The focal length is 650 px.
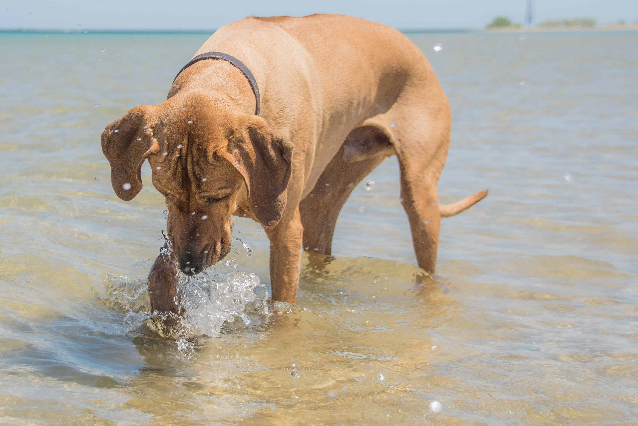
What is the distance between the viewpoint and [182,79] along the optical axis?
2998mm

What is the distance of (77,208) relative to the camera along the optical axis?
527 cm

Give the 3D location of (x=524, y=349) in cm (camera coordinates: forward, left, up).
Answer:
(332, -105, -70)

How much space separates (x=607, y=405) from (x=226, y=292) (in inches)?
79.8

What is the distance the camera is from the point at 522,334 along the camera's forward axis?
356 centimetres

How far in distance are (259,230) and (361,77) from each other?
1.95 meters

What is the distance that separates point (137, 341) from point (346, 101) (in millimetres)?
1789

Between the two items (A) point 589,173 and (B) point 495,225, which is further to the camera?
(A) point 589,173

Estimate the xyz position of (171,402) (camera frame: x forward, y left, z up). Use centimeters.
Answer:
(247, 56, -72)

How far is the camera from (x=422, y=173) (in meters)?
4.21

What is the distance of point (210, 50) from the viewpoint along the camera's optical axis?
3254 millimetres

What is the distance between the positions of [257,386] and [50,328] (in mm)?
1117

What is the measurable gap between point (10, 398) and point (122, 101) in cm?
967

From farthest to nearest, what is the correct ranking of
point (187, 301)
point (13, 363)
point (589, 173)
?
point (589, 173) > point (187, 301) > point (13, 363)

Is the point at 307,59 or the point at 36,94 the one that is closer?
the point at 307,59

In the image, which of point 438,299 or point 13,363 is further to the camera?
point 438,299

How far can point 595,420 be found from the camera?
2.52 m

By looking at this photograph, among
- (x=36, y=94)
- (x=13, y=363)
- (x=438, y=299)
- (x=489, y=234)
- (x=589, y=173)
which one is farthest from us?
(x=36, y=94)

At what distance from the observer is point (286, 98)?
3.24 metres

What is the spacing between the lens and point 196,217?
270 centimetres

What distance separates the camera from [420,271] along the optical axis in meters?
4.52

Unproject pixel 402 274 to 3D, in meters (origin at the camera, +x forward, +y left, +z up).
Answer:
(4.61, -0.59, -0.44)

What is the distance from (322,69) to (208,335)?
63.2 inches
